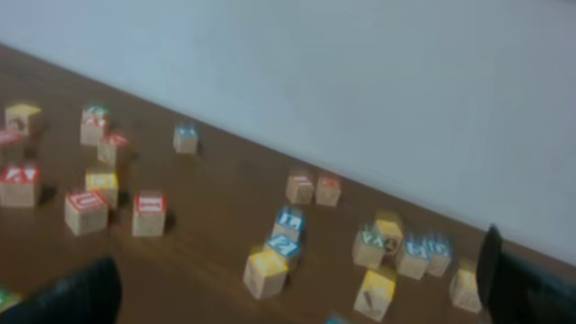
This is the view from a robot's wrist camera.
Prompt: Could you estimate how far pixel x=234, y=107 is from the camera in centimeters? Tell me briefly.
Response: Maybe 66.3 cm.

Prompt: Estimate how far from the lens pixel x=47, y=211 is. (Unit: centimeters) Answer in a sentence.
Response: I'd estimate 37.8 cm.

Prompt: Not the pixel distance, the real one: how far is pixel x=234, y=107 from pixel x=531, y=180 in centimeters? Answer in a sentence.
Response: My estimate is 50.9 cm.

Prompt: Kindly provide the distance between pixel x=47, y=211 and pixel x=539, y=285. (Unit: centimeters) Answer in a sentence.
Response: I'd say 43.1 cm.

